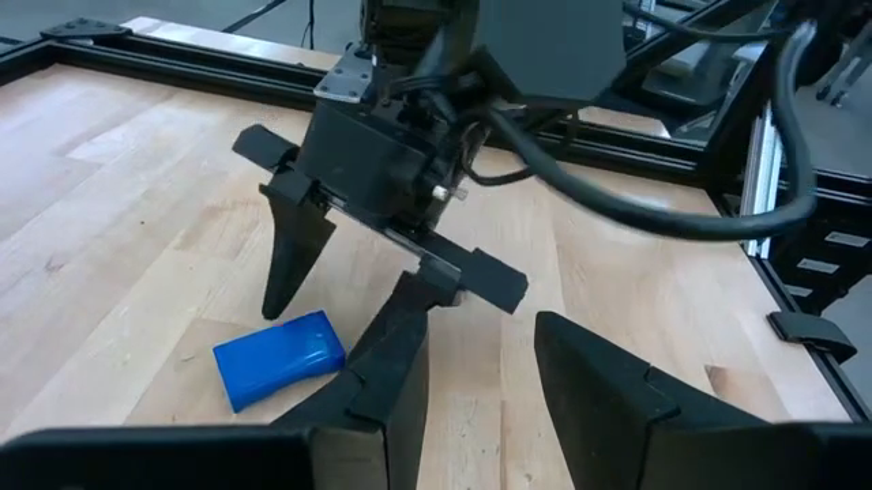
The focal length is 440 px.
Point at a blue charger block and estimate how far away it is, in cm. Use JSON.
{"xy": [289, 353], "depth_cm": 24.0}
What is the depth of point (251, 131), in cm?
24.5
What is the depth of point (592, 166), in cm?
48.2
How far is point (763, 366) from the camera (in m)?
0.304
